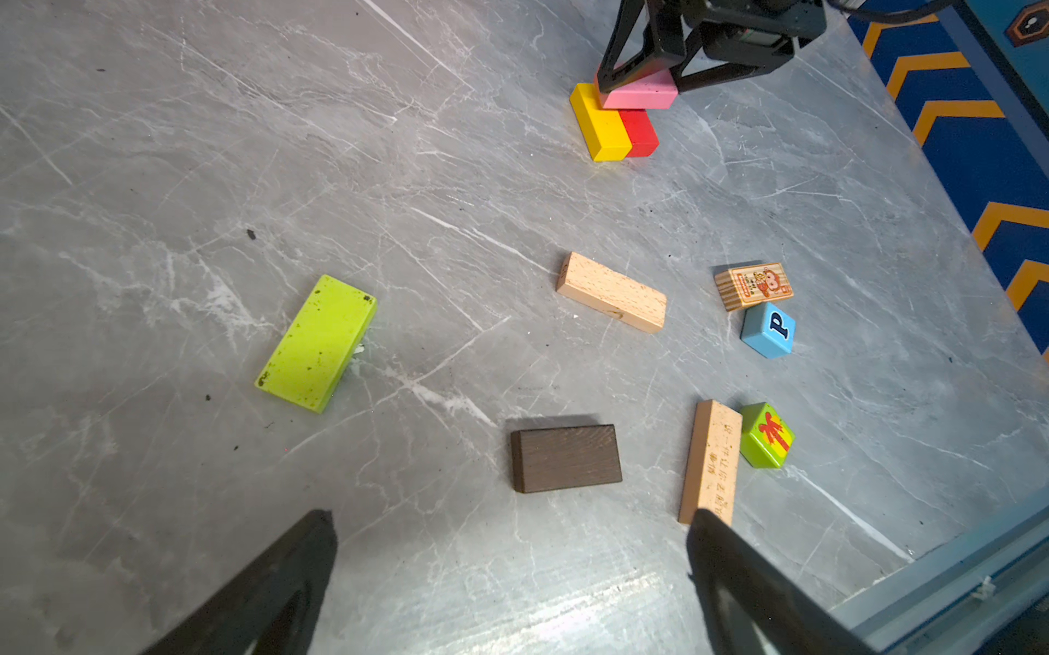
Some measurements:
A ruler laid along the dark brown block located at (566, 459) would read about 62 mm.
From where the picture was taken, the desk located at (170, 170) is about 200 mm away.
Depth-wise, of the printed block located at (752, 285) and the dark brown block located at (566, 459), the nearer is the dark brown block.
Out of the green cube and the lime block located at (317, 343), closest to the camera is the lime block.
